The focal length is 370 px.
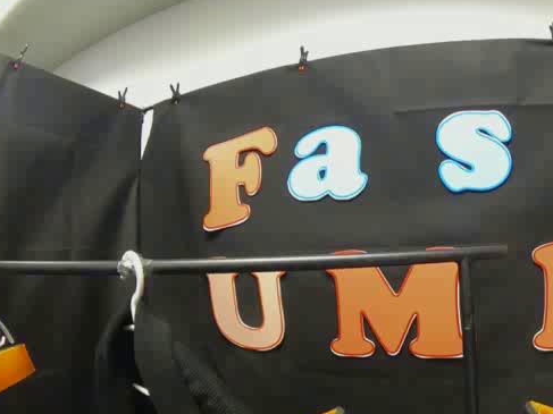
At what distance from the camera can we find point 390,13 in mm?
1239

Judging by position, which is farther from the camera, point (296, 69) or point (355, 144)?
point (296, 69)

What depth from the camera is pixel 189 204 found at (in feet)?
4.41

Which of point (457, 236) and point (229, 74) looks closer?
point (457, 236)

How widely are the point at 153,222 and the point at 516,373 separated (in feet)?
4.56

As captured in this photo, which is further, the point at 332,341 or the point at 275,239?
the point at 275,239

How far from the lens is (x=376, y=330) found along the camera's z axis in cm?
89.1

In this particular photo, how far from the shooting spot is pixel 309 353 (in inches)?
38.52

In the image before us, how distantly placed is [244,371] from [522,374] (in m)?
0.85

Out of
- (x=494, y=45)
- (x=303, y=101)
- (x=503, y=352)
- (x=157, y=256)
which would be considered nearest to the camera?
(x=503, y=352)

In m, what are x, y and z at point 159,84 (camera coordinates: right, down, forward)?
(-0.660, -0.690, 1.725)

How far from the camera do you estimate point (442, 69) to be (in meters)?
0.96

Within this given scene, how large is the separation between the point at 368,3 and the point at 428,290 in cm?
132.0

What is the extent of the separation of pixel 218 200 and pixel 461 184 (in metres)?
0.80

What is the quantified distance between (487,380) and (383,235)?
53.3 cm

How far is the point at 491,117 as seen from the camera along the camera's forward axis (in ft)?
2.76

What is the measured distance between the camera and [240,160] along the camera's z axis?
126.6 centimetres

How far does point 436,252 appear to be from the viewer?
1.363 ft

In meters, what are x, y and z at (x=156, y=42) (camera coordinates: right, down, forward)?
(-0.855, -1.105, 1.956)

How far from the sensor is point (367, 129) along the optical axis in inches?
40.48

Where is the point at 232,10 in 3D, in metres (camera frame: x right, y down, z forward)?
(-0.360, -1.159, 1.700)

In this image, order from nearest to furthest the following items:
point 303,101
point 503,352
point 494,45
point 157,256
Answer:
point 503,352, point 494,45, point 303,101, point 157,256

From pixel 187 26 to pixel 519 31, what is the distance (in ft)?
5.54
